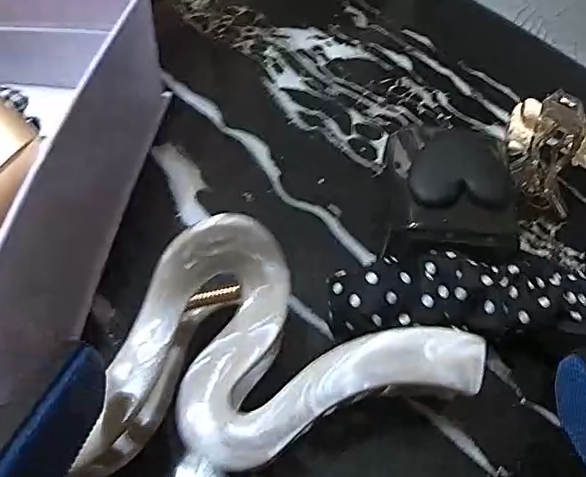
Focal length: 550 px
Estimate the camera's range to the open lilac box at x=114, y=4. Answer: 18.7 centimeters.
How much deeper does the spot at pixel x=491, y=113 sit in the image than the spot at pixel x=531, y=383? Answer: 7.0 centimeters.
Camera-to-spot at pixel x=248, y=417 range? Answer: 12.2 centimeters.
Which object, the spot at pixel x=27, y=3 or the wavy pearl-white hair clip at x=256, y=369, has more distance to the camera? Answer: The spot at pixel x=27, y=3.
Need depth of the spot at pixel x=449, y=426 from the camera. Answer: 15.5 centimeters.
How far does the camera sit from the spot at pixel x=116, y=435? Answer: 12.8 centimeters.
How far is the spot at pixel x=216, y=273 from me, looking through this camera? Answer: 13.7 centimeters.
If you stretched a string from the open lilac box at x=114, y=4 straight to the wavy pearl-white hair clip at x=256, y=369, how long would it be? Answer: 14.5 centimeters.
